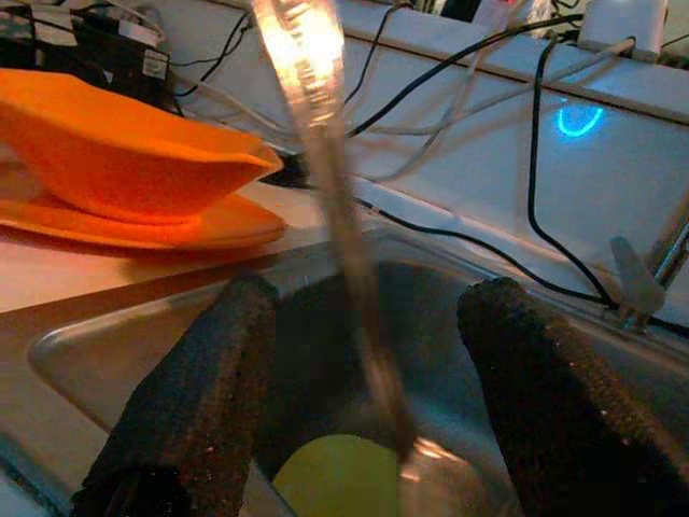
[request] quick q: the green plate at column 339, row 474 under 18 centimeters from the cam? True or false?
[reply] false
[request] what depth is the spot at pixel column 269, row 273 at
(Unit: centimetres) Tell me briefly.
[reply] Depth: 27.5 centimeters.
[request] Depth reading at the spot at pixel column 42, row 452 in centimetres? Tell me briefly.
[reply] Close to 10.9 centimeters.
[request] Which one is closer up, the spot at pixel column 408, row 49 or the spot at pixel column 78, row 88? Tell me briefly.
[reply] The spot at pixel column 78, row 88 is in front.
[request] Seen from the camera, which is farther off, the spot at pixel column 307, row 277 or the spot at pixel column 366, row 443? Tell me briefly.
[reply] The spot at pixel column 366, row 443.
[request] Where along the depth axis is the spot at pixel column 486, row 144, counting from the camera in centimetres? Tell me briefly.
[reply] Estimated at 49.5 centimeters.
